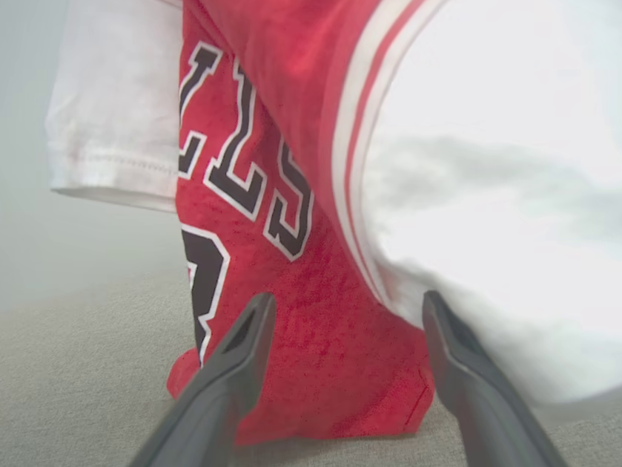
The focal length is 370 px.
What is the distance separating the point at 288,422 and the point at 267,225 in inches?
4.16

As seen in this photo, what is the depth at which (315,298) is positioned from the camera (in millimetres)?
173

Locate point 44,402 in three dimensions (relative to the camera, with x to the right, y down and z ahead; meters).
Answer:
(-0.217, 0.137, 0.301)

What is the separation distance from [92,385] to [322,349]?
234mm

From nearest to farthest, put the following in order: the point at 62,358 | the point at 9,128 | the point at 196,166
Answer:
the point at 196,166, the point at 62,358, the point at 9,128

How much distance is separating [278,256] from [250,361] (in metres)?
0.087

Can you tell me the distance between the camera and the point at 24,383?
334 millimetres

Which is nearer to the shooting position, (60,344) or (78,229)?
(60,344)

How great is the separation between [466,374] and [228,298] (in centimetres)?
10.9

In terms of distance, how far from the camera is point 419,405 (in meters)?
0.191

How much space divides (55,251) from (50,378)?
65.5cm

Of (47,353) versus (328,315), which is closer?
(328,315)

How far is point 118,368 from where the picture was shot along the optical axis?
0.317 metres

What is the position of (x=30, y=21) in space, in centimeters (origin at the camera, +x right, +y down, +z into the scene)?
(-49.3, -37.3, 71.0)

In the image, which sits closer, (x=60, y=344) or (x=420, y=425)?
(x=420, y=425)

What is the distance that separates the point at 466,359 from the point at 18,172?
986 millimetres

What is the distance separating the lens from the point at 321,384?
18.0 centimetres

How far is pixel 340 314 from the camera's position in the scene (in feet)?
0.575

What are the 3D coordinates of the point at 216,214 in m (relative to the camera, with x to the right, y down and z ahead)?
(-0.039, -0.007, 0.156)

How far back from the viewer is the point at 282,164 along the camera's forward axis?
0.519 feet

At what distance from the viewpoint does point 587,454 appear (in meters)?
0.159

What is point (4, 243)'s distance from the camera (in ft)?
2.872

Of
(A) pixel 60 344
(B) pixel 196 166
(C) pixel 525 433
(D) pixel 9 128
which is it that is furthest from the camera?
(D) pixel 9 128
